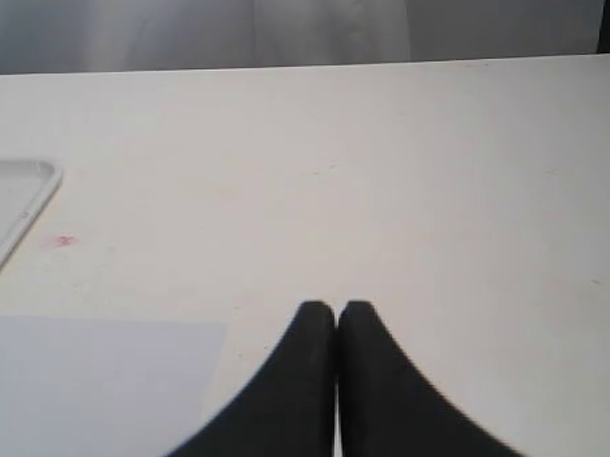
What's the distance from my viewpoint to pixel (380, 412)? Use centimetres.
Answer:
7.9 centimetres
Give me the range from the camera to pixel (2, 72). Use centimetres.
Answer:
82.1 centimetres
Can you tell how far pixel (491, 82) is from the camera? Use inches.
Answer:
24.7 inches
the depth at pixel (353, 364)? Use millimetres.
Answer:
94 millimetres
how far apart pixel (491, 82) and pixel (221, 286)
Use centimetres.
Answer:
36.8 centimetres
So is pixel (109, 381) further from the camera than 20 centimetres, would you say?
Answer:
yep
